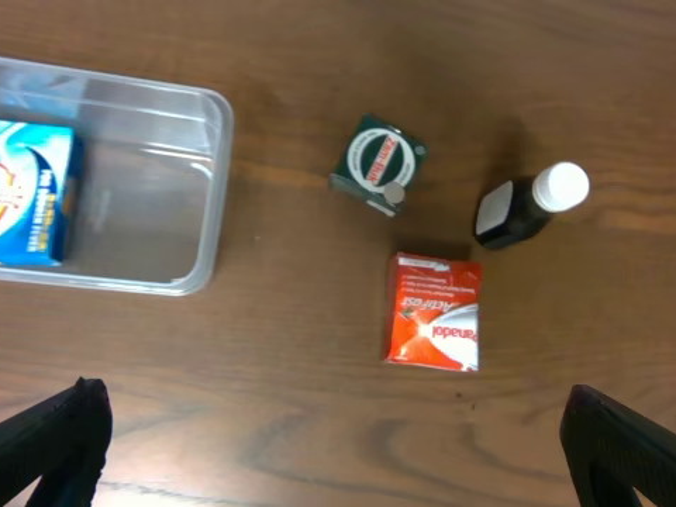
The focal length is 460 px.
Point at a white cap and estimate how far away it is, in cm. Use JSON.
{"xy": [562, 182], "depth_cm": 29.8}
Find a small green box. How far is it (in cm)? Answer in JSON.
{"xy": [378, 166], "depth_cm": 37.4}
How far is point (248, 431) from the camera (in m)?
0.35
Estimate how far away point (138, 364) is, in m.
0.34
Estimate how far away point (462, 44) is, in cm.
43.4
